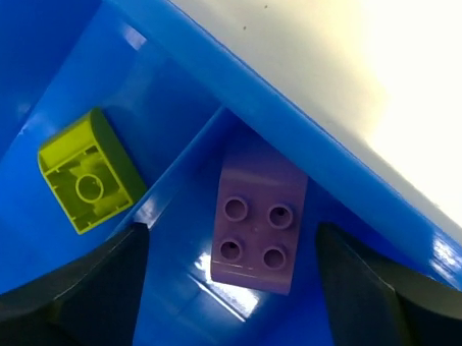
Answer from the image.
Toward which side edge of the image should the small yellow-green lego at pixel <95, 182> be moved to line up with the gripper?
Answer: right
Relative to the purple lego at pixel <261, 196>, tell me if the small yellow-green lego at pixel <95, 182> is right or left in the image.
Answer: left
